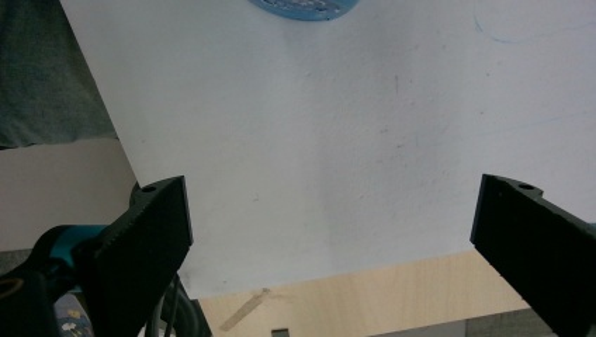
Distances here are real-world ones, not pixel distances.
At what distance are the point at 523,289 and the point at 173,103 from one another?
0.822 feet

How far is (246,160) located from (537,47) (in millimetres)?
255

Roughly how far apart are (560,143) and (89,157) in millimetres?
1111

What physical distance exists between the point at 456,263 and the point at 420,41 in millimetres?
242

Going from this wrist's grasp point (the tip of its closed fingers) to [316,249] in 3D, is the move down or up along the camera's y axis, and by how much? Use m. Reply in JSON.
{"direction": "down", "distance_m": 0.074}

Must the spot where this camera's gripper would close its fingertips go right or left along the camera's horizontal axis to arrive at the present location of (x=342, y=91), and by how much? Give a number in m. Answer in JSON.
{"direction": "right", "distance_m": 0.028}

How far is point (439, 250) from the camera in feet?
1.010

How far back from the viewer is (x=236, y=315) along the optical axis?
0.356 metres

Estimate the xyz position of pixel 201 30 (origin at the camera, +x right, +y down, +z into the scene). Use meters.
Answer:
(-0.073, -0.106, 0.233)

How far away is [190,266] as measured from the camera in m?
0.306

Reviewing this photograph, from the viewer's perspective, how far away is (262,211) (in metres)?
0.287

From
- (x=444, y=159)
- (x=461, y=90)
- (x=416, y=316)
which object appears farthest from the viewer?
(x=416, y=316)

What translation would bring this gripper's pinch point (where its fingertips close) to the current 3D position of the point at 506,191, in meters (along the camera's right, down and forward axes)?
(0.050, 0.000, -0.027)

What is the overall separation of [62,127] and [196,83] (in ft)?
0.718

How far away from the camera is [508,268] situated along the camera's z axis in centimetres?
8.5

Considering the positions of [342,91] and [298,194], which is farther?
[298,194]

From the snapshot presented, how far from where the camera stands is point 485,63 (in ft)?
0.809

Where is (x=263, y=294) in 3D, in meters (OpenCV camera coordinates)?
(-0.039, 0.143, 0.345)

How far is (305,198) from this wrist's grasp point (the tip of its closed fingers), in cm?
17.2

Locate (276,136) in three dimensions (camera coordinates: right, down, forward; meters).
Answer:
(-0.018, -0.027, 0.262)

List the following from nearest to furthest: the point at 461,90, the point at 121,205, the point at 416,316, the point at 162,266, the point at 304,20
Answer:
the point at 162,266
the point at 304,20
the point at 461,90
the point at 416,316
the point at 121,205

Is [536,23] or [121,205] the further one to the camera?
[121,205]

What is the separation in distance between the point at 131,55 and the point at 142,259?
8.56 inches

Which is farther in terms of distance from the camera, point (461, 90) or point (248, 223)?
point (248, 223)

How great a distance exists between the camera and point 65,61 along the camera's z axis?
12.32 inches

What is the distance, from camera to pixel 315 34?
0.236m

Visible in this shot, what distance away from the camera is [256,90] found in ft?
0.817
